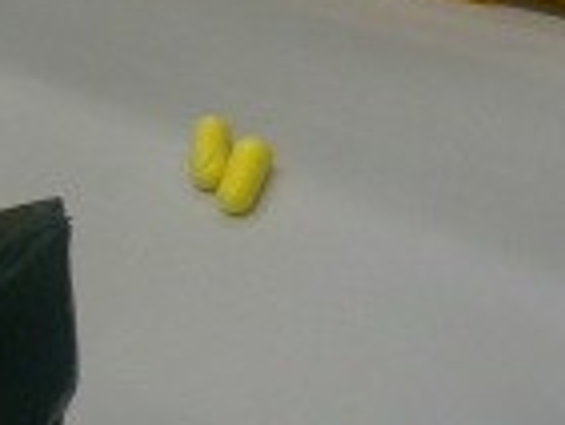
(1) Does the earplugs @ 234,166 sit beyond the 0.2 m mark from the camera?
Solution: Yes
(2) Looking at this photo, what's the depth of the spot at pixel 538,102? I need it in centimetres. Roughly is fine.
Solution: 28 cm
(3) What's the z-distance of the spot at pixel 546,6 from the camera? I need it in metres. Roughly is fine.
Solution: 0.33 m
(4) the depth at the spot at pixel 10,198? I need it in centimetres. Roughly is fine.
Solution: 27 cm
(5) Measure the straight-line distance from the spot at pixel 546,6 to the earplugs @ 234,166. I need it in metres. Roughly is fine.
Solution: 0.15 m
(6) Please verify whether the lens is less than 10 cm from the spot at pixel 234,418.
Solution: No
